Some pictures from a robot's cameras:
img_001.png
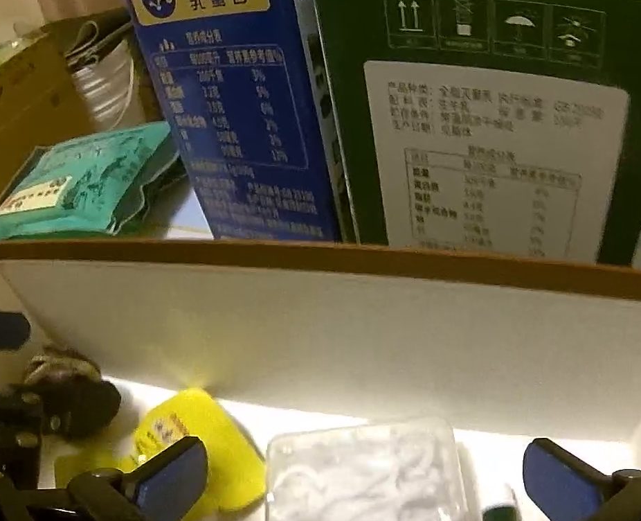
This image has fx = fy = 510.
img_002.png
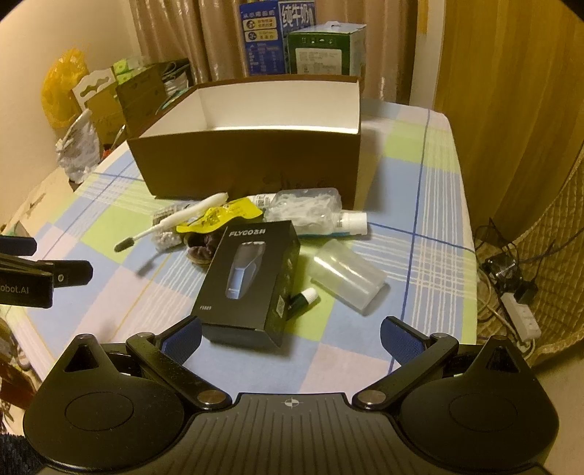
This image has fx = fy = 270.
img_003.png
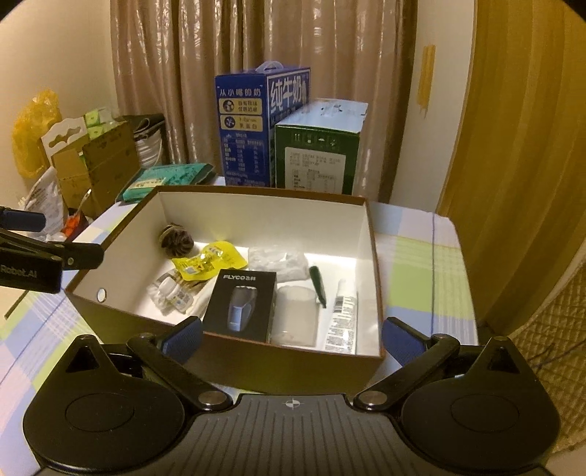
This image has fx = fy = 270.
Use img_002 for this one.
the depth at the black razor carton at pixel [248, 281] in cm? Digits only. 23.6
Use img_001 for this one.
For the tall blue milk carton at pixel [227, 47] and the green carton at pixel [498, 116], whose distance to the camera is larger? tall blue milk carton
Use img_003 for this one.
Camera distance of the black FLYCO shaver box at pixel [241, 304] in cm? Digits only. 31.3
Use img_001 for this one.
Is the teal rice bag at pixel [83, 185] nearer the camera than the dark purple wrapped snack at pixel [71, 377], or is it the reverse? dark purple wrapped snack
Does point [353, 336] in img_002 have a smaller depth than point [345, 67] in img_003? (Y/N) Y
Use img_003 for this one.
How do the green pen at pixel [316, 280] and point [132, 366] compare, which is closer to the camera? point [132, 366]
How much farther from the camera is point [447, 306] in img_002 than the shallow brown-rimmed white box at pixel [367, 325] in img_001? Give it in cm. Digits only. 6.6
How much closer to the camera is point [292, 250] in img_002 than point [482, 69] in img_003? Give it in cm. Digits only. 4.2
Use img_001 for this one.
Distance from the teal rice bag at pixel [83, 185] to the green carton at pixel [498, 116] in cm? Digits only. 33.9
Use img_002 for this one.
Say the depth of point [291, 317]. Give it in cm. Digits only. 26.4
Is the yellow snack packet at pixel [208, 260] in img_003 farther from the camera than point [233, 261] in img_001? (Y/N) Y
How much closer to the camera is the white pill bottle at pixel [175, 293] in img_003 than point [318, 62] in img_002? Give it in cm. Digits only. 9.3
